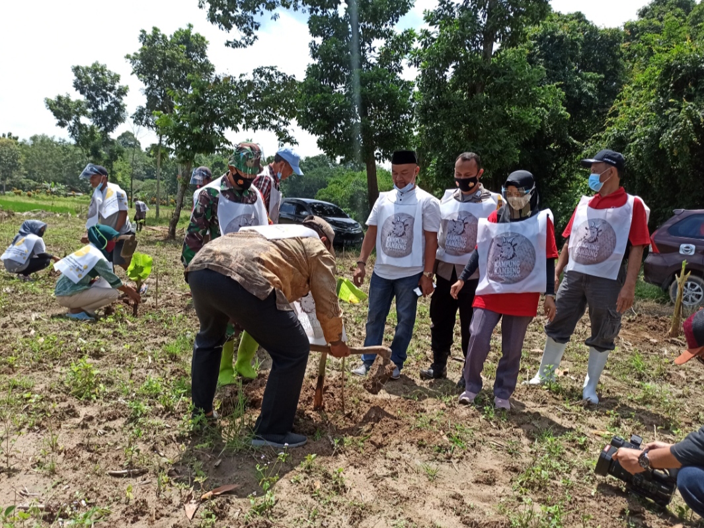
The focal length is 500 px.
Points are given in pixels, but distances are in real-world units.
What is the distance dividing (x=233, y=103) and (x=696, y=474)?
13755mm

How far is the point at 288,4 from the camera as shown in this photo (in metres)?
15.1

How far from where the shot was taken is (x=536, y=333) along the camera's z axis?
6.23 m

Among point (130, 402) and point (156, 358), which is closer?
point (130, 402)

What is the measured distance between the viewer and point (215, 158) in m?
46.0

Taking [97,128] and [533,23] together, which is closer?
[533,23]

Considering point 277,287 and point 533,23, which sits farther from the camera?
point 533,23

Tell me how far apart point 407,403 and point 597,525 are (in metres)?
1.49

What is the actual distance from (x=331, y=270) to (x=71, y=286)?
146 inches

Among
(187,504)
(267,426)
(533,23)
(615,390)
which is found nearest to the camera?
(187,504)

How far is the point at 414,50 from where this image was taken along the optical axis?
11.7 meters

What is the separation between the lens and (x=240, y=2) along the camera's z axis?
15795 millimetres

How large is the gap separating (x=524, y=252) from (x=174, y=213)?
1370 centimetres

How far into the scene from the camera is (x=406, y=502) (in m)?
2.54

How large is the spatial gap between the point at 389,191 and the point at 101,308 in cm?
360

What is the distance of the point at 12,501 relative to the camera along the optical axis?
2341 mm

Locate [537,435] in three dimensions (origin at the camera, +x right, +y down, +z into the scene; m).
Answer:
(1.23, 1.13, 3.30)

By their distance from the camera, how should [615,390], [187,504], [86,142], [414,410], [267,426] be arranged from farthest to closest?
[86,142]
[615,390]
[414,410]
[267,426]
[187,504]

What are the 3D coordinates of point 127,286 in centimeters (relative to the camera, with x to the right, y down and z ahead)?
(-242, 24, 541)

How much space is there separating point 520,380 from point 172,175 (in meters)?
54.3

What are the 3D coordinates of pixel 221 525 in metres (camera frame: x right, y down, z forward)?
(-0.59, 1.19, 2.27)

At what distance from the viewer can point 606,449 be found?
2743 mm

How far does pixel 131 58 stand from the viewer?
1717cm
